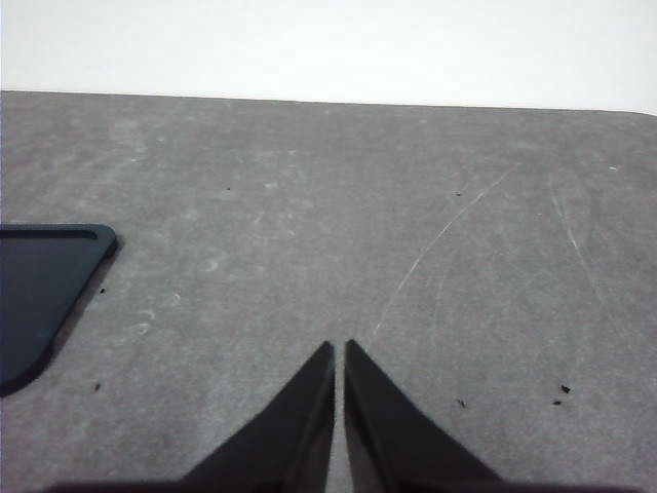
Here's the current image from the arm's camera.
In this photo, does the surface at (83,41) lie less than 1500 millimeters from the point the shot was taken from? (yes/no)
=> Yes
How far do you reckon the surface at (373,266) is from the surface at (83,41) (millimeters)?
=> About 536 millimeters, straight-line.
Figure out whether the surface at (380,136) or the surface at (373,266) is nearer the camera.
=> The surface at (373,266) is nearer.
